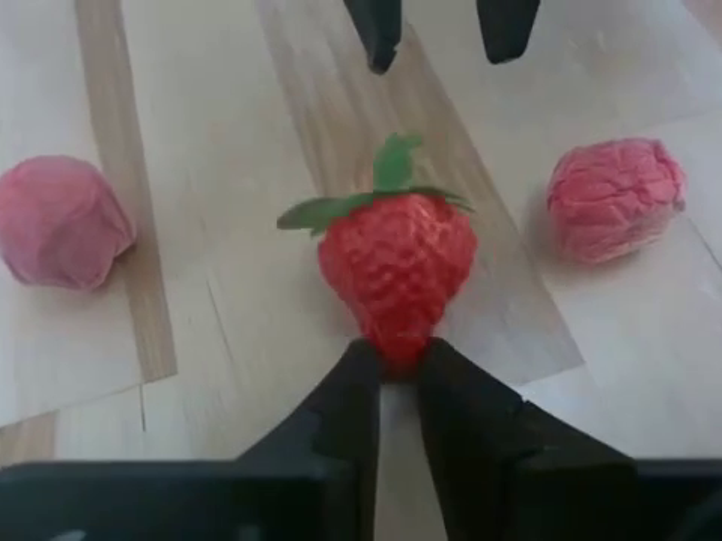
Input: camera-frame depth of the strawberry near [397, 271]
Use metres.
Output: 0.098
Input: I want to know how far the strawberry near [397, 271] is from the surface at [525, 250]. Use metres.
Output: 0.043
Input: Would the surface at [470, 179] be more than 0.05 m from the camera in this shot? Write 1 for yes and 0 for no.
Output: 1
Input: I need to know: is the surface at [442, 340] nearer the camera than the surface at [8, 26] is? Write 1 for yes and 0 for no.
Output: 1
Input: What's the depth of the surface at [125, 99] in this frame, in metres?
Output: 0.146
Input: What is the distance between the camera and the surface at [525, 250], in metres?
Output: 0.124
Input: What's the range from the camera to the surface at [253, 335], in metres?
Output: 0.116
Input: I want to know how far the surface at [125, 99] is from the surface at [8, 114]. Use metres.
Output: 0.036
